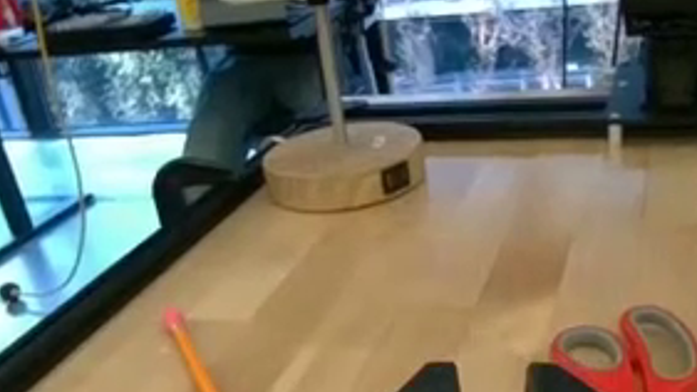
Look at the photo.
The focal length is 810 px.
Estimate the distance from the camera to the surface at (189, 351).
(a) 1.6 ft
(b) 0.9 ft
a
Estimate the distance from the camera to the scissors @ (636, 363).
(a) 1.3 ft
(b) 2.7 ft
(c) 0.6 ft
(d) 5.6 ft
a
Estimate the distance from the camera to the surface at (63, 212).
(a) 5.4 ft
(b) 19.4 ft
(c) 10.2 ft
c
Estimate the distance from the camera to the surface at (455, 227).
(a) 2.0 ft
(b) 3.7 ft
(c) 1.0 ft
a
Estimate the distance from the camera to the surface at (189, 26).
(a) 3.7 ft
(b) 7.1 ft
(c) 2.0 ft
b
